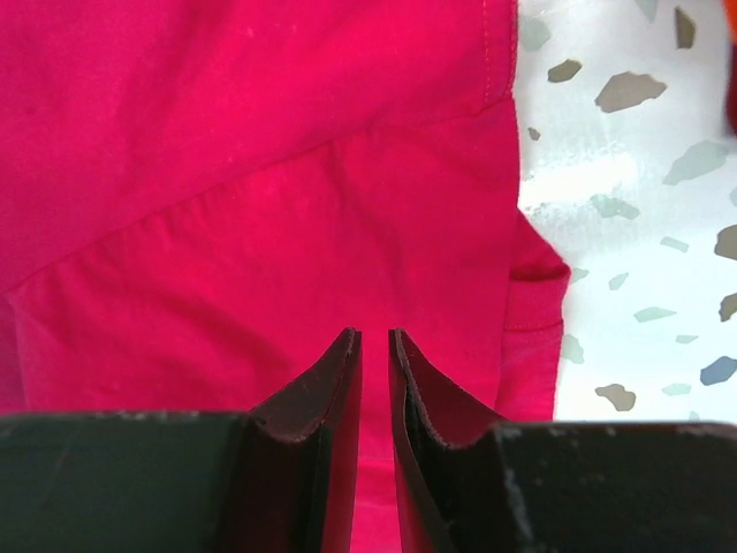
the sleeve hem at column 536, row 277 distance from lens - 6.8 in
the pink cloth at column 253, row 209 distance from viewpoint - 7.1 in
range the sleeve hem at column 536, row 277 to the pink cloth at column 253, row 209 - 4.5 in
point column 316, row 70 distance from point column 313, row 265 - 2.9 in
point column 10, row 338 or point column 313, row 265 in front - point column 313, row 265
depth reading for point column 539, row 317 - 6.9 in
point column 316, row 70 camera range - 5.9 in
